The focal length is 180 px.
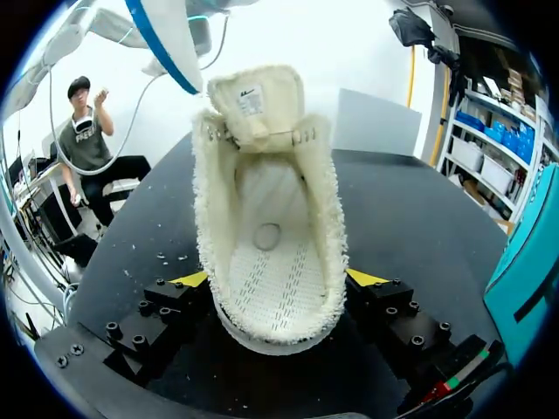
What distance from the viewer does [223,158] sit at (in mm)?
124

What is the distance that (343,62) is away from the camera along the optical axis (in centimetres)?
118.3

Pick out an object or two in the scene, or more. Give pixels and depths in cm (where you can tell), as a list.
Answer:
- insole (162, 39)
- shoe (272, 236): 13.8 cm

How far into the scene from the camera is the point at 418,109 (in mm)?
1440

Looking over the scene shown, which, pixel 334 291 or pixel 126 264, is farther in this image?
pixel 126 264

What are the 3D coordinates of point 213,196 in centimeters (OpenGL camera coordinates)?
(-3.8, 0.6, -10.1)

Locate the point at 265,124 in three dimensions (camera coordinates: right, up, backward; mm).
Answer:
(-11, 60, -124)

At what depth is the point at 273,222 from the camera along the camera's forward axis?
0.148 m

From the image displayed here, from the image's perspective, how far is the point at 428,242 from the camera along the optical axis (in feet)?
0.501

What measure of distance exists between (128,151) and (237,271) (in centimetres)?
195.4

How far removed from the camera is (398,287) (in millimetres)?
70

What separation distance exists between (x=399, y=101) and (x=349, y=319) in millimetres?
2163

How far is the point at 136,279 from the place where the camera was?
10.5 cm

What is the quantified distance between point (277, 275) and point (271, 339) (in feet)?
0.161

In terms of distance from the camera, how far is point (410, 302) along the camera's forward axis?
0.063 metres

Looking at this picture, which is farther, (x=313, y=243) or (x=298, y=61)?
(x=298, y=61)

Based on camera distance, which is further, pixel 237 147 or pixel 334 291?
pixel 237 147

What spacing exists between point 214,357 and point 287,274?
7.0 centimetres
